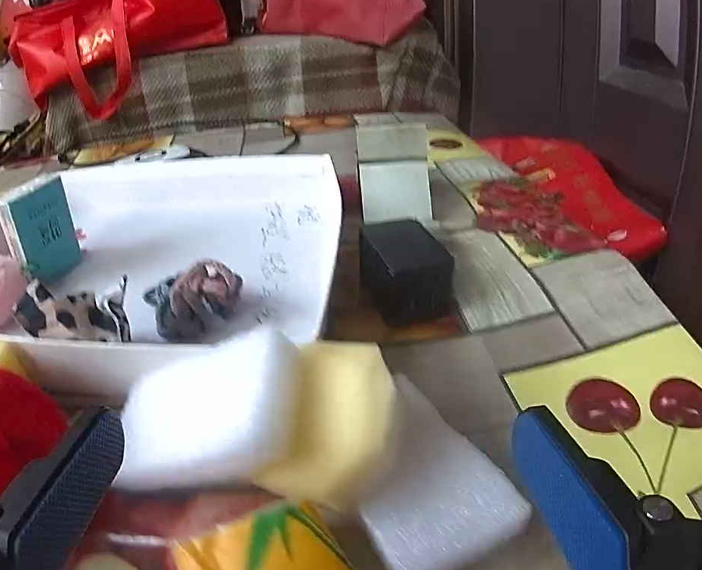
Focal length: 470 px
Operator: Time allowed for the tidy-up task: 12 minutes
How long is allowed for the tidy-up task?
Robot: The tidy-up task is allowed 12 minutes.
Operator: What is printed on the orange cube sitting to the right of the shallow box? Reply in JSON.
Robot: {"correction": "The cube to the right of the shallow box is black, not orange.", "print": "No clear print can be made out on it."}
Operator: Give the depth of the shallow white cardboard box at (x=112, y=359) relative to the camera. (in mm) Answer in JSON.
Robot: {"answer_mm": 189}
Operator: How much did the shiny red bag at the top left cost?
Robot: The photo can't show what the bag cost, so I can't tell.
Operator: How far does the spot at (x=74, y=317) lie from the point of view of this shot, in mm? Answer in JSON.
Robot: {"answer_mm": 193}
Operator: What is the depth value of the spot at (x=265, y=543), in mm? Answer in JSON.
Robot: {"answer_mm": 124}
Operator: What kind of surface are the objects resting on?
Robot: They are on a table with a patterned covering that shows tile-like blocks and fruit pictures.
Operator: please estimate depth for the white foam block at (x=202, y=423)
(in mm) Answer in JSON.
Robot: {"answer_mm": 145}
